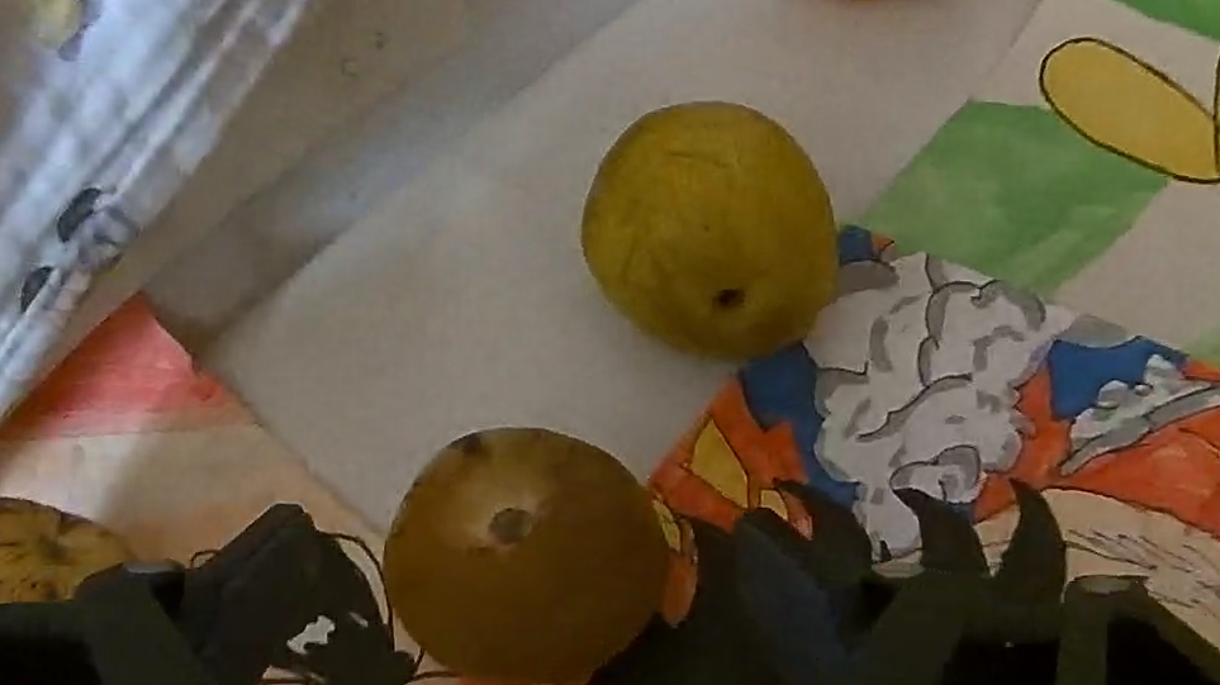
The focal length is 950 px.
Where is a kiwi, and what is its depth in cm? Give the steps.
Location: (526, 561)
Edges: (396, 517), (659, 600)
Size in pixels = sqrt((659 - 396)^2 + (600 - 517)^2) = 276 px
True size: about 4.8 cm
Depth = focal length * true size / size in pixels = 950 * 4.8 / 276 = 16.5 cm
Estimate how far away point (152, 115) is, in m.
0.195
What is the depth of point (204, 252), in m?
0.251
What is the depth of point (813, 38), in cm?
27.1
